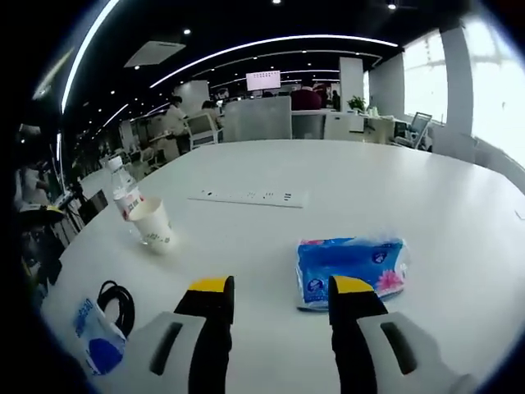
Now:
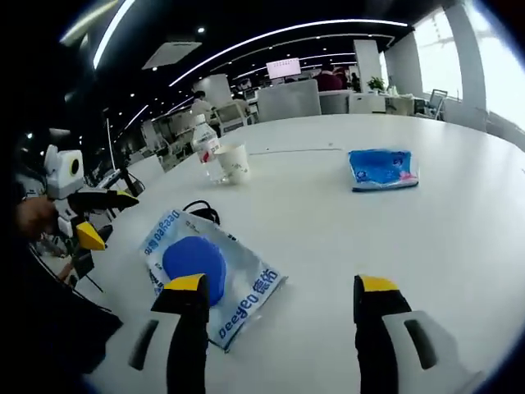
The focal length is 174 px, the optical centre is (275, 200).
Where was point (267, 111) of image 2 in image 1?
[234, 128]
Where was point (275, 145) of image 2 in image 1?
[222, 187]
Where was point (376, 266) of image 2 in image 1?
out of view
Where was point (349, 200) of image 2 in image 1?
[292, 327]
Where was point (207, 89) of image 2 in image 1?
[187, 95]
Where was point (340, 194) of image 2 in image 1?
[282, 313]
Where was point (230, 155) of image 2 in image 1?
[147, 222]
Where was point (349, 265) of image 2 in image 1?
out of view
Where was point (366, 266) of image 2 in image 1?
out of view
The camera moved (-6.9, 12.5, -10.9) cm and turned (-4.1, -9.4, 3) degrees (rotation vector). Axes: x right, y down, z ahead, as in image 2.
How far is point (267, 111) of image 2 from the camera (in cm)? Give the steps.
Match in image 1: (234, 128)
Lens distortion: too large to triangulate
Estimated depth ~ 114.4 cm
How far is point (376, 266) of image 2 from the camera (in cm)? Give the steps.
Match in image 1: out of view, so can't triangulate
Estimated depth ~ 16.3 cm
